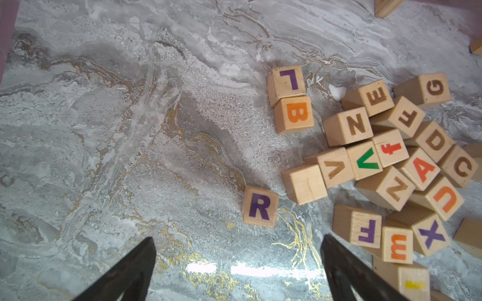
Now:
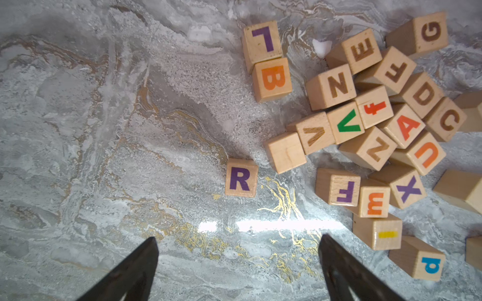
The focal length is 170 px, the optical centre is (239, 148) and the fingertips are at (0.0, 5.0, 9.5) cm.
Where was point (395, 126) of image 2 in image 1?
[412, 167]
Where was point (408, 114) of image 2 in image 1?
[423, 157]
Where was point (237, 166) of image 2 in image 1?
[257, 192]
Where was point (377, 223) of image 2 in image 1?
[402, 269]
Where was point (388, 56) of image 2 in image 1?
[400, 103]
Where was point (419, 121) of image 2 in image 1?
[434, 164]
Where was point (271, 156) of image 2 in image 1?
[291, 186]
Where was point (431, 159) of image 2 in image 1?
[450, 204]
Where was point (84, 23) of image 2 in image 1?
[130, 52]
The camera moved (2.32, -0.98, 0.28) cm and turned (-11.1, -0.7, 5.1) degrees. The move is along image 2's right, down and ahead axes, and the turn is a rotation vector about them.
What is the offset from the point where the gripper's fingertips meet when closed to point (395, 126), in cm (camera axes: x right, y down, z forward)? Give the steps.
Same point in image 1: (412, 167)
Lens distortion: small
Corrected for the turn = (412, 167) rotated by (11.1, 0.7, -5.1) degrees = (417, 118)
Disparity in x = 417 - 395 = 22 px
Pixels from centre = 417 - 239 = 178 px
Depth = (focal length · move right - pixels from centre · move ahead) / disparity = (170 · 2.32 - 178 · 0.28) / 22 = (394.4 - 49.84) / 22 = 344.56 / 22 = 15.7 cm
Right of the camera ≈ 14.6 cm
Down from the camera ≈ -1.9 cm
Offset = (right, down, depth) - fingertips = (14.6, -1.9, 15.7) - (0.0, 5.0, 9.5) = (14.6, -6.9, 6.2) cm
Between the fingers? no
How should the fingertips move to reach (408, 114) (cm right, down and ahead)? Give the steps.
Same point in image 1: (423, 157)
Lens distortion: small
Corrected for the turn = (423, 157) rotated by (11.1, 0.7, -5.1) degrees = (430, 107)
Disparity in x = 430 - 408 = 22 px
Pixels from centre = 430 - 239 = 191 px
Depth = (focal length · move right - pixels from centre · move ahead) / disparity = (170 · 2.32 - 191 · 0.28) / 22 = (394.4 - 53.48) / 22 = 340.92 / 22 = 15.5 cm
Right of the camera ≈ 15.6 cm
Down from the camera ≈ -2.9 cm
Offset = (right, down, depth) - fingertips = (15.6, -2.9, 15.5) - (0.0, 5.0, 9.5) = (15.6, -7.9, 6.0) cm
Between the fingers? no
